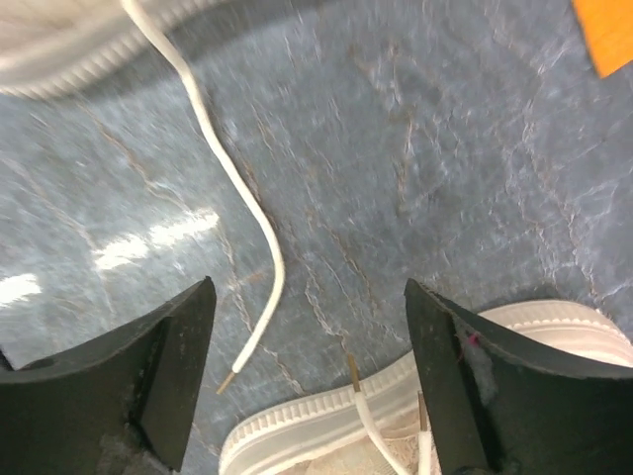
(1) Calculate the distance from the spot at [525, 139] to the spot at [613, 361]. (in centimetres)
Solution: 12.3 centimetres
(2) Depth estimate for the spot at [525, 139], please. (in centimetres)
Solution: 20.8 centimetres
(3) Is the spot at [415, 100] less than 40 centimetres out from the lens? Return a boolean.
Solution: true
